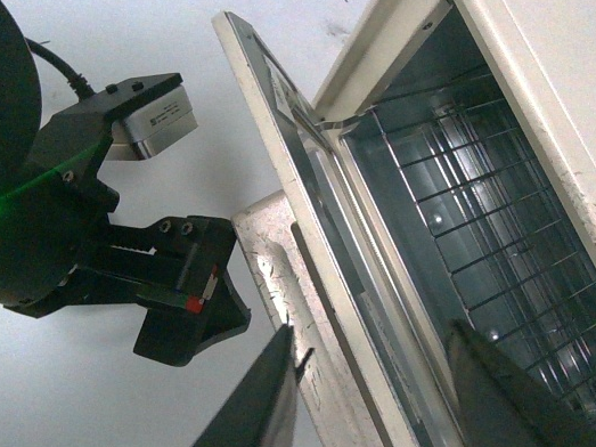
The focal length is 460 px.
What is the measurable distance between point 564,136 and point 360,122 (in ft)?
0.525

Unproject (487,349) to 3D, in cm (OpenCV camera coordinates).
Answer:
(3.7, 2.4, 8.6)

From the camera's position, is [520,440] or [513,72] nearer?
[520,440]

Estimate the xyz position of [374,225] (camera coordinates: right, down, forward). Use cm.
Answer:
(5.0, 0.1, 29.7)

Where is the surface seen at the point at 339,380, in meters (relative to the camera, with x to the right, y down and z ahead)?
(0.015, 0.056, 0.161)

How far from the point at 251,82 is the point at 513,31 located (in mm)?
99

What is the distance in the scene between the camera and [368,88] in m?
0.250

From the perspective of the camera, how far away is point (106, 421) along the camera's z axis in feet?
0.955

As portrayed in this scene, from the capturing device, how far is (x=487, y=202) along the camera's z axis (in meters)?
0.350

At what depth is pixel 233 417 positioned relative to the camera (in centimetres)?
7.2

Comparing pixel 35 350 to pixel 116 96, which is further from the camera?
pixel 35 350

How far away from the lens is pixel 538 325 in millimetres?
333

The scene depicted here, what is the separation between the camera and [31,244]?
0.174 metres

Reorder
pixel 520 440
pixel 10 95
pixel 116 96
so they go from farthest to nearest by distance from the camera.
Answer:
pixel 116 96 > pixel 10 95 > pixel 520 440

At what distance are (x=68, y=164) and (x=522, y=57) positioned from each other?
0.584 feet

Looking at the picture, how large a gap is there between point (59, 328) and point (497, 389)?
0.958ft

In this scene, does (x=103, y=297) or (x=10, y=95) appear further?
(x=103, y=297)

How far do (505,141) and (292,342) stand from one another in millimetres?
328

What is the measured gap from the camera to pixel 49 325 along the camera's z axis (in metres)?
0.297

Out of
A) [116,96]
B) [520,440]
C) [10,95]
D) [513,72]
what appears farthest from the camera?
[116,96]

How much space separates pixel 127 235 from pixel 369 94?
0.148 meters

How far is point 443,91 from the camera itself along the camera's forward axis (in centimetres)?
31.7

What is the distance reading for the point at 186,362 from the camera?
201 millimetres
